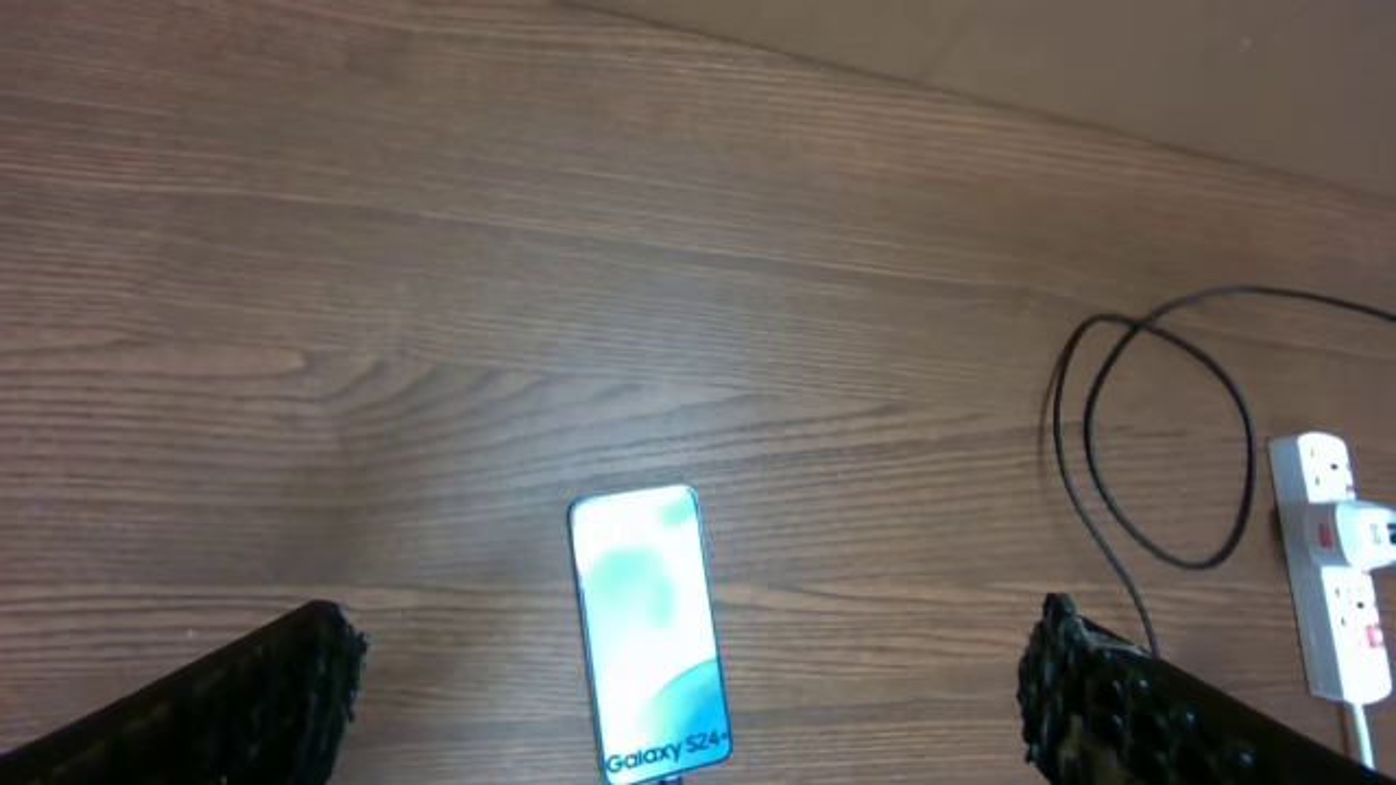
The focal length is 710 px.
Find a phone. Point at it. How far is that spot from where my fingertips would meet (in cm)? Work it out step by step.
Where the fingertips would meet: at (692, 644), depth: about 9.5 cm
Phone: at (638, 530), depth: about 41.3 cm
Forward = object depth - fingertip depth = 41.3 - 9.5 = 31.8 cm
Right of the fingertips: about -3.5 cm
Down from the fingertips: about 4.6 cm
Total distance = sqrt(forward^2 + right^2 + down^2) = sqrt(31.8^2 + (-3.5)^2 + 4.6^2) = 32.3 cm
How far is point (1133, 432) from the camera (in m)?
0.551
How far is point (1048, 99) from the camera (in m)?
0.567
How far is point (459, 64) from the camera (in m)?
0.444
